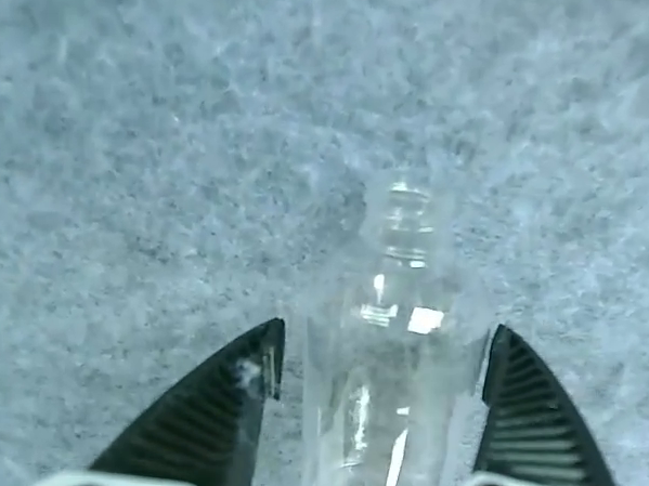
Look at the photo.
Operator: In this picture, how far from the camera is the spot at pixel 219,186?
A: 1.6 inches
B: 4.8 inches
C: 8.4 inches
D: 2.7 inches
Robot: B
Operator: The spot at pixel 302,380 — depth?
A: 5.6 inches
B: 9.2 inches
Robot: A
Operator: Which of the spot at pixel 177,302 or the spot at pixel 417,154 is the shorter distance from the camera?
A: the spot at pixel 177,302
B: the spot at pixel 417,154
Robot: B
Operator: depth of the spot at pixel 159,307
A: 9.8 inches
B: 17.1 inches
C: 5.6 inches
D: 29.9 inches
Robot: C
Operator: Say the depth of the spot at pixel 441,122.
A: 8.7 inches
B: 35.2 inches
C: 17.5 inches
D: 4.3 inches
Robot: D
